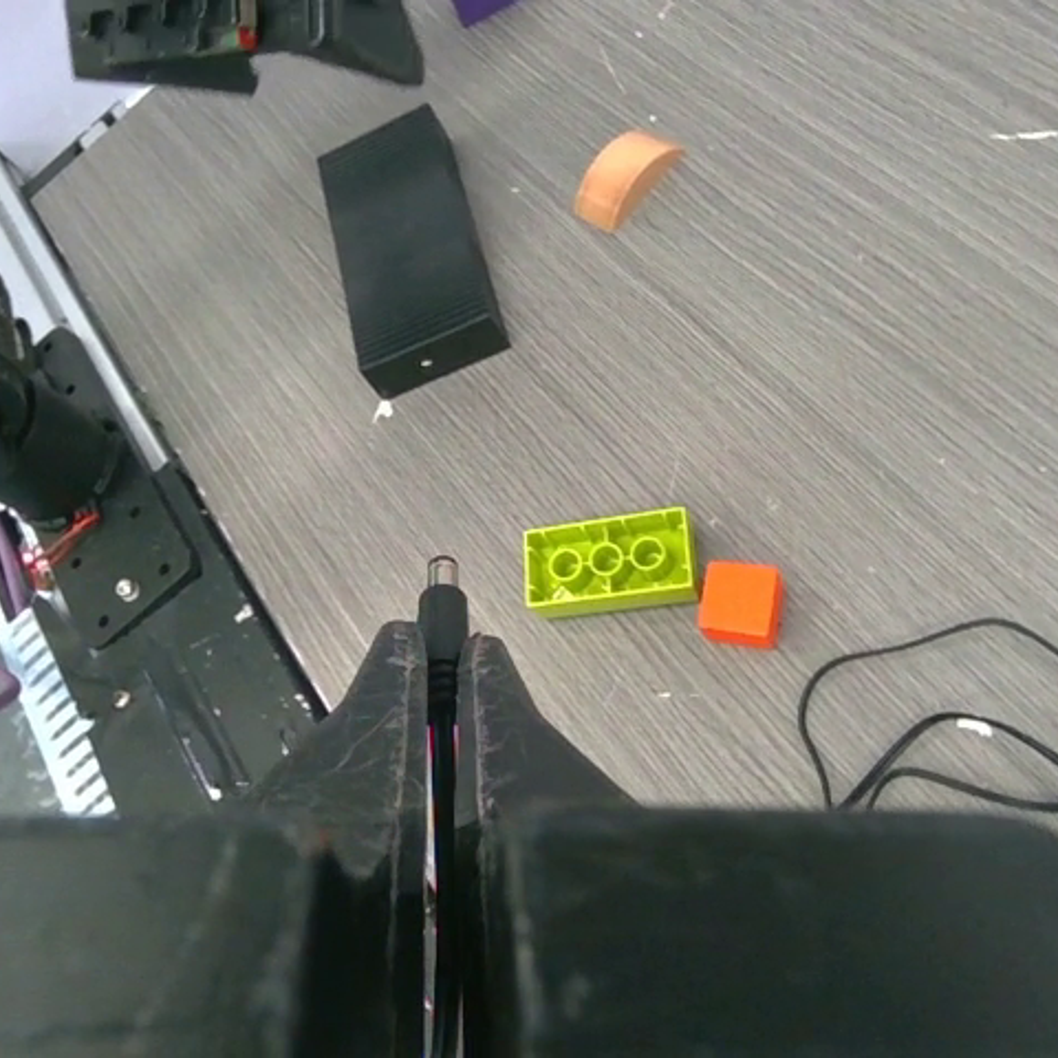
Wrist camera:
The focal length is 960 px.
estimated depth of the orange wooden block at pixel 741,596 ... 0.336 m
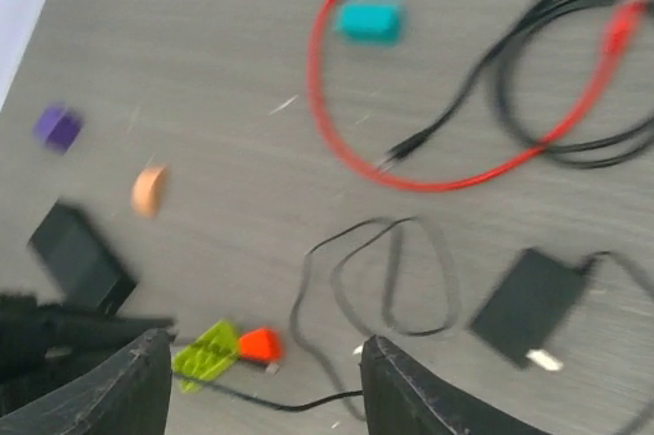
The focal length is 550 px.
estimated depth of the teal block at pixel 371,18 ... 0.463 m
